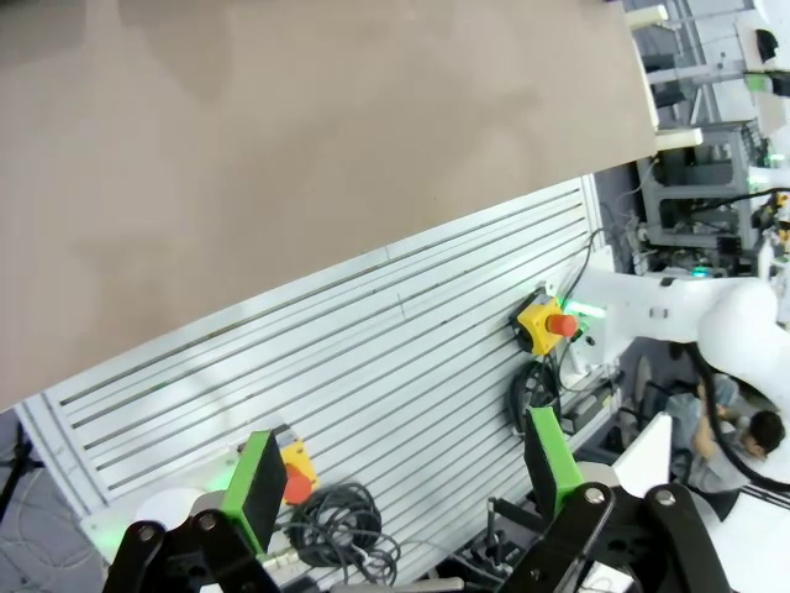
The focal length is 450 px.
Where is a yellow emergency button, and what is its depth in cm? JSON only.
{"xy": [551, 324], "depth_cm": 72.1}
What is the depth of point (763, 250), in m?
1.753
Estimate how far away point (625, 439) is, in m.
2.357
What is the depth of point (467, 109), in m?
0.496
